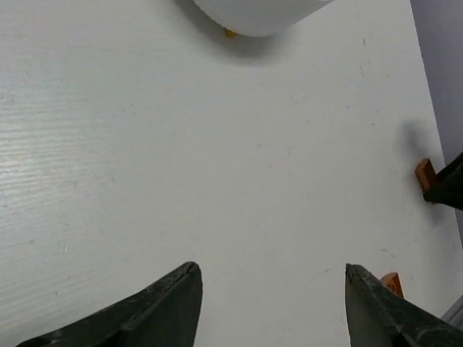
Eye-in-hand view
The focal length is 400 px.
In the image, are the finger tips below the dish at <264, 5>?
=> Yes.
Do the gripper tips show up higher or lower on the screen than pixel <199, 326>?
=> In the frame, the gripper tips appear higher than pixel <199, 326>.
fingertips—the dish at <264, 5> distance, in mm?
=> 237 millimetres, roughly.
